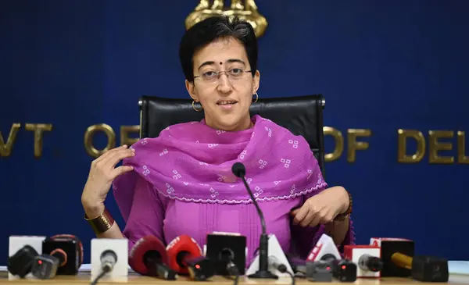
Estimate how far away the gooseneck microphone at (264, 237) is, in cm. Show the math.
Opposite edges: (237, 162), (262, 278)
Physical size across the line of sight ≈ 19.0 cm
Apparent size = √((262 - 237)² + (278 - 162)²) = 119 px
Focal length ≈ 2000 px
Distance from the camera = focal length · physical size / apparent size = 2000 · 19.0 / 119 = 319.3 cm
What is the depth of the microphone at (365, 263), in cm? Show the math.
Opposite edges: (343, 257), (380, 257)
Physical size across the line of sight ≈ 5.9 cm
Apparent size = 380 - 343 = 37 px
Distance from the camera = focal length · physical size / apparent size = 2000 · 5.9 / 37 = 318.9 cm
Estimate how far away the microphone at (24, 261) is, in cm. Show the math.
Opposite edges: (9, 272), (36, 250)
Physical size across the line of sight ≈ 5.4 cm
Apparent size = √((36 - 9)² + (272 - 250)²) = 35 px
Distance from the camera = focal length · physical size / apparent size = 2000 · 5.4 / 35 = 308.6 cm
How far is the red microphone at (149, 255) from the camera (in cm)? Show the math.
Opposite edges: (135, 243), (175, 279)
Physical size across the line of sight ≈ 8.7 cm
Apparent size = √((175 - 135)² + (279 - 243)²) = 54 px
Distance from the camera = focal length · physical size / apparent size = 2000 · 8.7 / 54 = 322.2 cm
